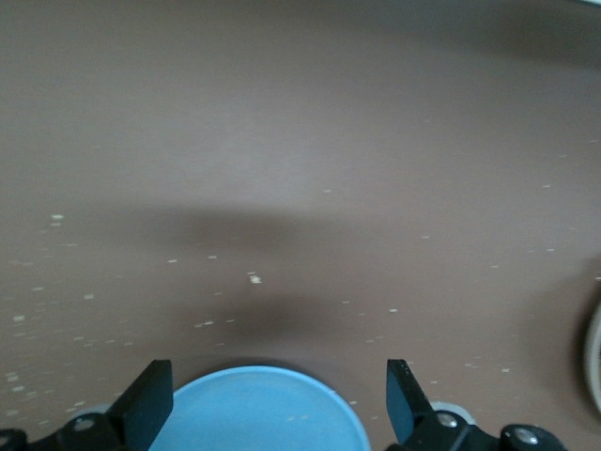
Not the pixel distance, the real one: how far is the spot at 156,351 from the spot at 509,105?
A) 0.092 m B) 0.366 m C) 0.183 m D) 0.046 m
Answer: B) 0.366 m
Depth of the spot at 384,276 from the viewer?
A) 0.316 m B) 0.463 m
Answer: A) 0.316 m
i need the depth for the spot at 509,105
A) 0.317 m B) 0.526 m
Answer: A) 0.317 m
